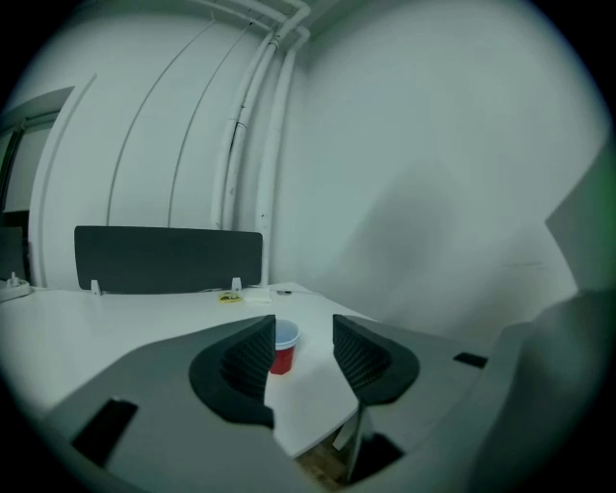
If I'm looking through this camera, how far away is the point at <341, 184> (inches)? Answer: Approximately 25.7 in
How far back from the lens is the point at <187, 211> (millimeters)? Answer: Approximately 524 mm
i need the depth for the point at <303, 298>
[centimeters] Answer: Approximately 56.5 cm
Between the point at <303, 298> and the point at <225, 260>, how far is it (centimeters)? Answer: Approximately 34.9 cm
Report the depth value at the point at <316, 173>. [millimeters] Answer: Approximately 789 mm
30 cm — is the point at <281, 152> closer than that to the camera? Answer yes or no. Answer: No
